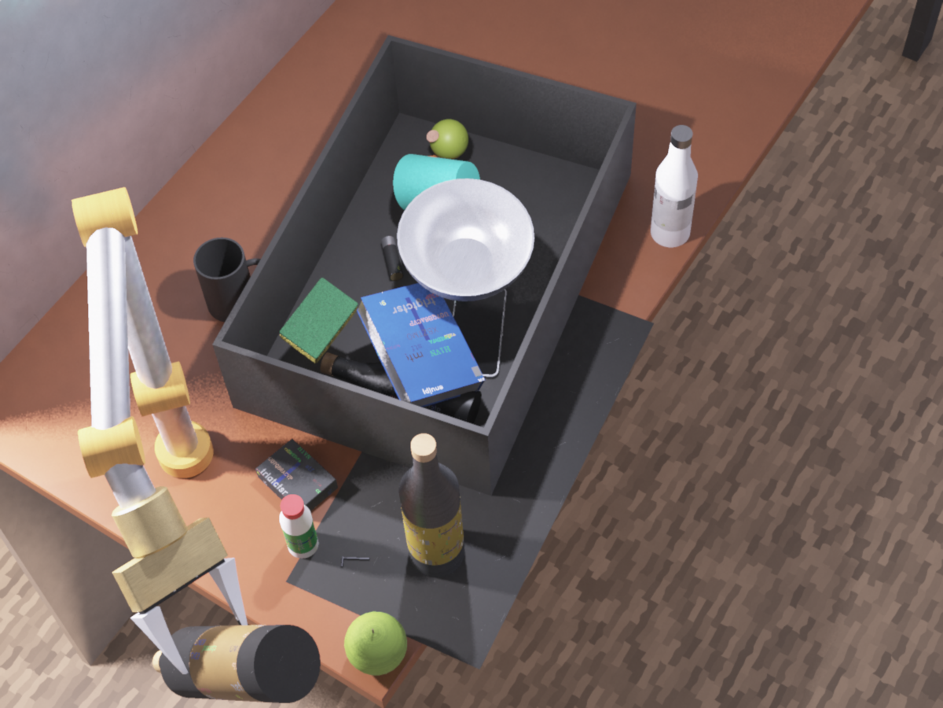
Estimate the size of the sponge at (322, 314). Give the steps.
Physical size ≈ 10.2 cm
Edge pixels: (296, 349), (341, 291)
Size in the image = √((341 − 296)² + (349 − 291)²) = 73 px
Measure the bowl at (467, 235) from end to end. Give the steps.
Physical size ≈ 18.2 cm
Edge pixels: (420, 283), (510, 193)
Size in the image = √((510 − 420)² + (283 − 193)²) = 127 px
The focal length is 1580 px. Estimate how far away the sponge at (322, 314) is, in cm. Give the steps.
Distance from the camera = focal length × physical size / size in the image = 1580 × 10.2 / 73 = 220.8 cm
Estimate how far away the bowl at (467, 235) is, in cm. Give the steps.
Distance from the camera = focal length × physical size / size in the image = 1580 × 18.2 / 127 = 226.4 cm
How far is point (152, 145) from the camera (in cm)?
242.7
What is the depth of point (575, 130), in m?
2.431
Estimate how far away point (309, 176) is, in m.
2.289
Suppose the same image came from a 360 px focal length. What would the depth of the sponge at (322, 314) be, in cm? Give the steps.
Distance from the camera = focal length × physical size / size in the image = 360 × 10.2 / 73 = 50.3 cm
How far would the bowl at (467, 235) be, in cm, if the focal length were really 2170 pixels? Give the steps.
Distance from the camera = focal length × physical size / size in the image = 2170 × 18.2 / 127 = 311.0 cm
